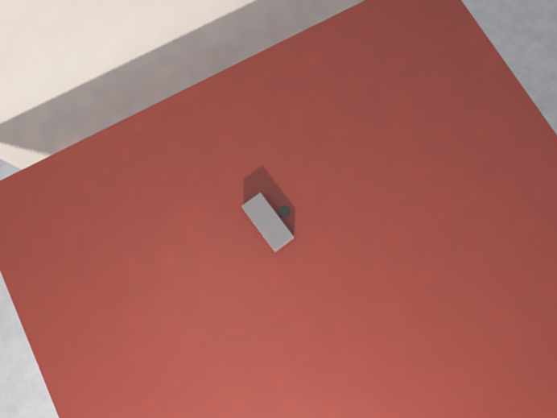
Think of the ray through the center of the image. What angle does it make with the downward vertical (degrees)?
13 degrees
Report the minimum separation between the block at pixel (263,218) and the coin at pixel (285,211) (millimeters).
7 mm
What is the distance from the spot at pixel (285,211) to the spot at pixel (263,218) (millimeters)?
53 mm
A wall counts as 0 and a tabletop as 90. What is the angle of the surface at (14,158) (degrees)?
0 degrees
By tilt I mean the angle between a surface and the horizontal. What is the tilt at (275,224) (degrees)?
0 degrees
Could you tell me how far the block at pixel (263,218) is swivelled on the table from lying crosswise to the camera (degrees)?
54 degrees
